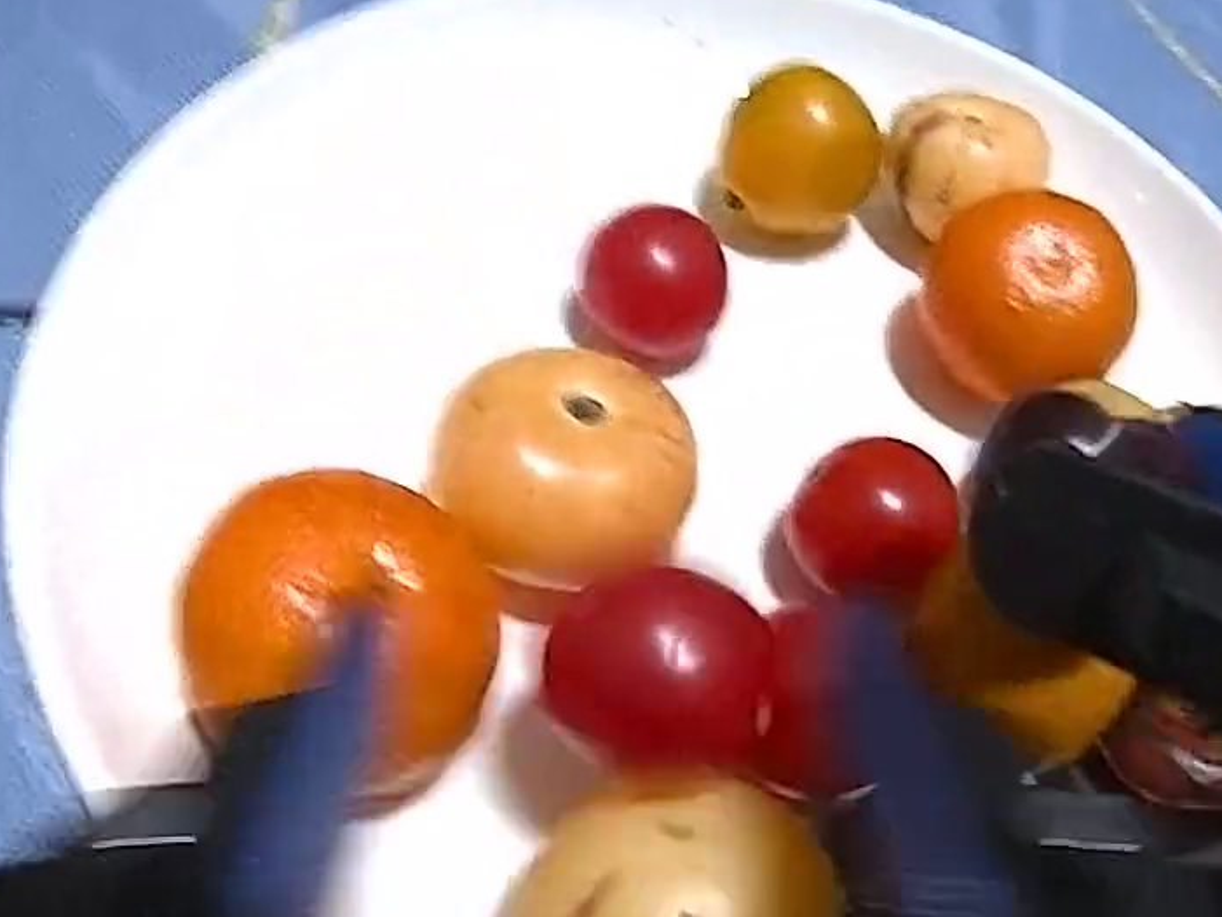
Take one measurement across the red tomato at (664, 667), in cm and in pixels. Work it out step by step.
True size ≈ 3.3 cm
Edges: (543, 660), (779, 674)
Size in the image = √((779 - 543)² + (674 - 660)²) = 236 px
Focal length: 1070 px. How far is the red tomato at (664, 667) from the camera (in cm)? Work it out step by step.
Distance from the camera = focal length · true size / size in the image = 1070 · 3.3 / 236 = 15.0 cm
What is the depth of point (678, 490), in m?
0.172
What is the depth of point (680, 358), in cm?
21.7
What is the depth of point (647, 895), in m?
0.117
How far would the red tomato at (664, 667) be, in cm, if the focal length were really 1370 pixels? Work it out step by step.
Distance from the camera = focal length · true size / size in the image = 1370 · 3.3 / 236 = 19.2 cm
